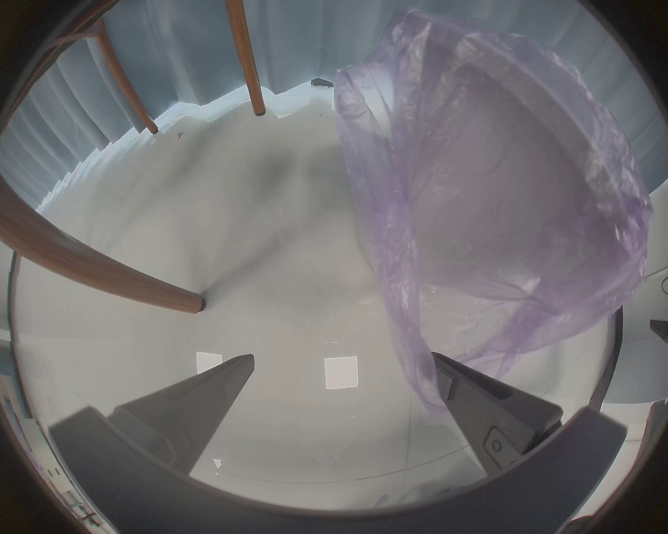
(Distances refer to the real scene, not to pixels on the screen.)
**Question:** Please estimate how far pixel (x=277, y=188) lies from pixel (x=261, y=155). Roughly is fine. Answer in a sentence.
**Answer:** It comes to 93 mm.

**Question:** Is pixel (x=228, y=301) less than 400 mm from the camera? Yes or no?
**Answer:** Yes.

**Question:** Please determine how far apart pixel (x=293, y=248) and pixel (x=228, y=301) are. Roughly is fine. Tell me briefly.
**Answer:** Around 118 mm, point to point.

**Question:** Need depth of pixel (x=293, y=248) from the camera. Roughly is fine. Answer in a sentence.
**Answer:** It's roughly 252 mm from the lens.

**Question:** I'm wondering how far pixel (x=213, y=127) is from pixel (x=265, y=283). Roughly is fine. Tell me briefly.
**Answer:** Just about 406 mm.

